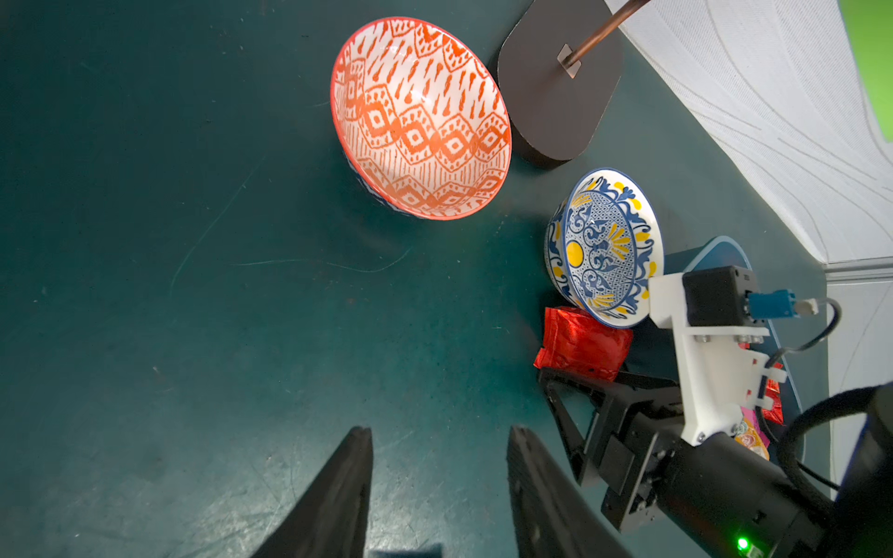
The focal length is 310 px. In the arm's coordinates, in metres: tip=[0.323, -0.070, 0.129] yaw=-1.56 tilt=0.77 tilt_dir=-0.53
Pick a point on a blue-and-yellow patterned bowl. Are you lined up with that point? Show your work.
Blue-and-yellow patterned bowl: at (603, 233)
Spot straight below the gripper: (361, 385)
Gap right in the image ≈ 0.202 m
Gap up in the image ≈ 0.111 m
Image right, in the arm's axes = (cos(yaw), sin(yaw)) = (cos(-1.56), sin(-1.56)) = (0.011, -1.000)
Image up, in the arm's axes = (-sin(yaw), cos(yaw)) = (1.000, 0.011)
Move = gap right * image right + gap up * image up = 0.202 * (0.011, -1.000) + 0.111 * (1.000, 0.011) = (0.113, -0.201) m
Goal = tip + move = (0.323, -0.070) + (0.113, -0.201) = (0.436, -0.271) m
Length of the move = sqrt(0.113^2 + (-0.201)^2) = 0.231 m
Lined up (within 0.02 m)? 0.231 >= 0.02, so no
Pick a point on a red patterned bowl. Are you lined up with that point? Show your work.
Red patterned bowl: at (420, 117)
Spot straight below the gripper: (361, 385)
Gap right in the image ≈ 0.029 m
Gap up in the image ≈ 0.171 m
Image right, in the arm's axes = (cos(yaw), sin(yaw)) = (cos(-1.56), sin(-1.56)) = (0.011, -1.000)
Image up, in the arm's axes = (-sin(yaw), cos(yaw)) = (1.000, 0.011)
Move = gap right * image right + gap up * image up = 0.029 * (0.011, -1.000) + 0.171 * (1.000, 0.011) = (0.171, -0.027) m
Goal = tip + move = (0.323, -0.070) + (0.171, -0.027) = (0.494, -0.097) m
Length of the move = sqrt(0.171^2 + (-0.027)^2) = 0.173 m
Lined up (within 0.02 m)? 0.173 >= 0.02, so no
